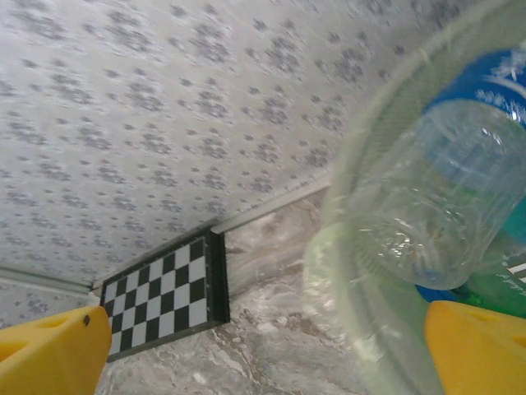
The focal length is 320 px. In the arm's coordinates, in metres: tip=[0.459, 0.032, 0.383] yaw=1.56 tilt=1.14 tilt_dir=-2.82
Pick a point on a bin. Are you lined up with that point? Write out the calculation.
Bin: at (325, 263)
Spot straight below the gripper: (369, 352)
Gap right in the image ≈ -0.013 m
Gap up in the image ≈ 0.045 m
Image right, in the arm's axes = (cos(yaw), sin(yaw)) = (cos(1.56), sin(1.56)) = (0.011, 1.000)
Image up, in the arm's axes = (-sin(yaw), cos(yaw)) = (-1.000, 0.011)
Move = gap right * image right + gap up * image up = -0.013 * (0.011, 1.000) + 0.045 * (-1.000, 0.011) = (-0.045, -0.013) m
Target = tip + move = (0.459, 0.032) + (-0.045, -0.013) = (0.414, 0.019) m
Length of the move = sqrt((-0.045)^2 + (-0.013)^2) = 0.047 m
Lined up (within 0.02 m)? 0.047 >= 0.02, so no
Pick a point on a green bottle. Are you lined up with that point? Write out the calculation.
Green bottle: at (493, 284)
Spot straight below the gripper: (369, 352)
Gap right in the image ≈ 0.058 m
Gap up in the image ≈ 0.032 m
Image right, in the arm's axes = (cos(yaw), sin(yaw)) = (cos(1.56), sin(1.56)) = (0.011, 1.000)
Image up, in the arm's axes = (-sin(yaw), cos(yaw)) = (-1.000, 0.011)
Move = gap right * image right + gap up * image up = 0.058 * (0.011, 1.000) + 0.032 * (-1.000, 0.011) = (-0.031, 0.058) m
Target = tip + move = (0.459, 0.032) + (-0.031, 0.058) = (0.428, 0.090) m
Length of the move = sqrt((-0.031)^2 + 0.058^2) = 0.066 m
Lined up (within 0.02 m)? 0.066 >= 0.02, so no
